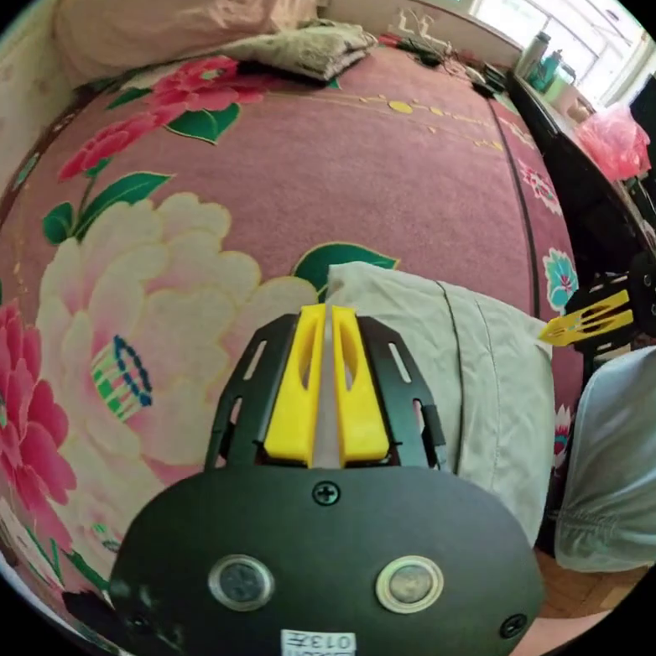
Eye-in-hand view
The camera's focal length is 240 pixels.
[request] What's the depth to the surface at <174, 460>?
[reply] Approximately 9.9 in.
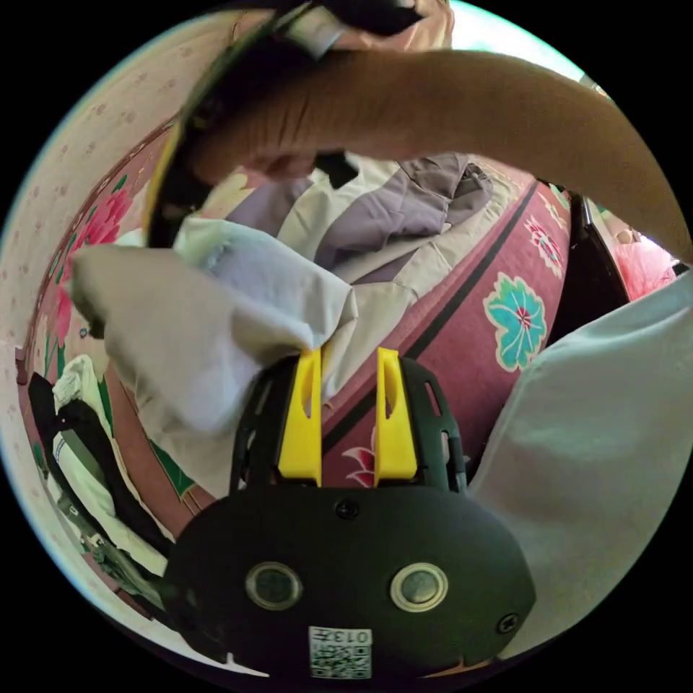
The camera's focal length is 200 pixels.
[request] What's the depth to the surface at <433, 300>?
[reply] Approximately 11.0 in.
